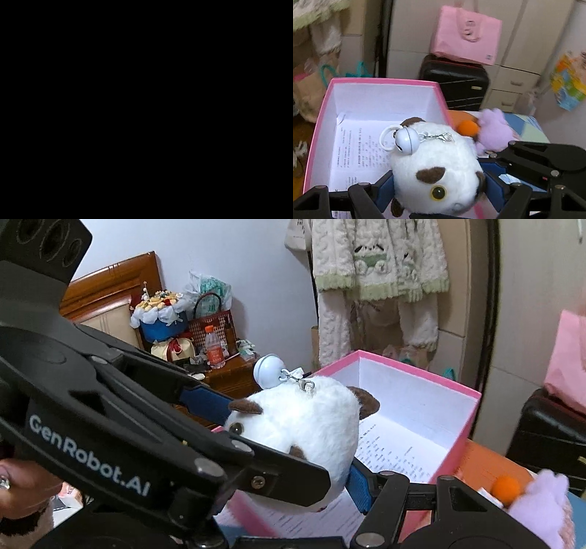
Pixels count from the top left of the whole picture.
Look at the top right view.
The white bell keychain at (403, 142) lies at roughly 13.4 centimeters from the camera.
The open pink box at (320, 134) lies at roughly 25.6 centimeters from the camera.
Measured in 3D, the distance from the white bell keychain at (403, 142) to the pink bag at (466, 36) is 89.2 centimeters.
In reality, the white plush toy at (437, 174) is 6.5 centimeters wide.
The camera sees the purple plush at (495, 130) at a depth of 40.6 centimeters.
The black suitcase at (455, 81) appears at a camera distance of 94.5 centimeters.
